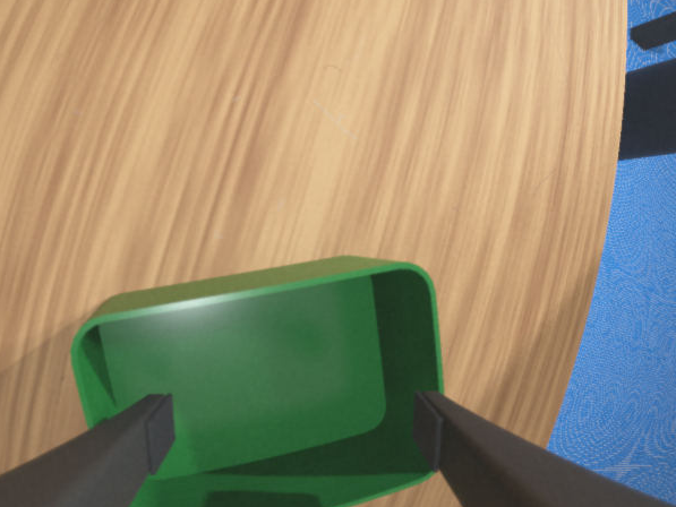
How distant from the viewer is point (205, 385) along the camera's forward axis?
186 mm

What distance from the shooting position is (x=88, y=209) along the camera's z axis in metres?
0.170

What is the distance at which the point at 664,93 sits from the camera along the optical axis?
0.356 m

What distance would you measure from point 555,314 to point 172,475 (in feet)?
0.685

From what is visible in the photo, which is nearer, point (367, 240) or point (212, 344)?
point (212, 344)

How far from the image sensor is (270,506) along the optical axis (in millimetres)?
158

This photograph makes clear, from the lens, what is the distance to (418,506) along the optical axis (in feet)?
0.745

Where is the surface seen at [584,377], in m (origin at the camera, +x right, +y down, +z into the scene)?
(0.689, 0.341, 1.216)

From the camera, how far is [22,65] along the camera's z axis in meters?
0.157

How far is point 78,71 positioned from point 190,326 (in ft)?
0.368

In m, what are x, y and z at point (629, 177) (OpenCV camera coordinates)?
(0.857, -0.218, 1.253)

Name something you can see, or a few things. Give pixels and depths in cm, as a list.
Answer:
- bin [272, 385]: 19.5 cm

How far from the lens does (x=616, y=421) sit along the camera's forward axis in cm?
128.8

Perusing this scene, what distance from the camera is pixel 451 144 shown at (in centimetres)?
22.3

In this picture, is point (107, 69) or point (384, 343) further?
point (384, 343)

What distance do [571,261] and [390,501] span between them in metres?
0.160

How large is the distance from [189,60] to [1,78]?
79mm
